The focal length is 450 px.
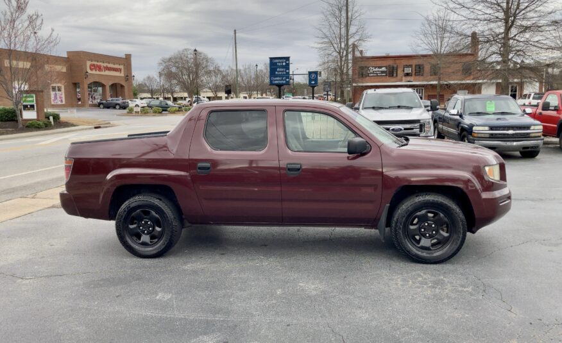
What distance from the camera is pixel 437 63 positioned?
4181cm

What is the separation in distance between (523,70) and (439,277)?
1929 centimetres

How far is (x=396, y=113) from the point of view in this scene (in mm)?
11875

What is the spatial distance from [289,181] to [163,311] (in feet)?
5.81

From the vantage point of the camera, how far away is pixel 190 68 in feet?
215

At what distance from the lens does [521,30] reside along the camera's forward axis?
62.1 feet

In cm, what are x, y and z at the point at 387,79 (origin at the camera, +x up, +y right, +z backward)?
(1275, 1484, -6188)

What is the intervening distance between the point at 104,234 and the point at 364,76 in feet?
187

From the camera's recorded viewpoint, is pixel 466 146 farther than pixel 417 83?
No

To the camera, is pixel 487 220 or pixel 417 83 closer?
pixel 487 220

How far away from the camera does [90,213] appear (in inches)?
198

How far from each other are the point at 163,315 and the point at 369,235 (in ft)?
9.93

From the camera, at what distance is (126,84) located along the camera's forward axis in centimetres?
7138

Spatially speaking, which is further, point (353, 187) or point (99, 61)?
point (99, 61)

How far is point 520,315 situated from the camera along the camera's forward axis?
3.56 m

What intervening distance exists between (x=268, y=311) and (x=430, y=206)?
2018mm

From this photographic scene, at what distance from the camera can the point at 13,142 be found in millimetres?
20250

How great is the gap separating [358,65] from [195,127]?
43401 mm

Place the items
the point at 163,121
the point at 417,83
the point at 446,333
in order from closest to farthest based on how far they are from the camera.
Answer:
the point at 446,333
the point at 163,121
the point at 417,83

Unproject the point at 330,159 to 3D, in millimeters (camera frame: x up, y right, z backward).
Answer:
(119, 514, -4605)

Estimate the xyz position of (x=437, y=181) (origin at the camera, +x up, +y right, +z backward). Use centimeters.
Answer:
(-10, 157, -448)

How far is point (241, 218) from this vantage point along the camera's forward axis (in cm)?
490

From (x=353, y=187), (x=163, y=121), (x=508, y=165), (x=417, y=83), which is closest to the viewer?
(x=353, y=187)
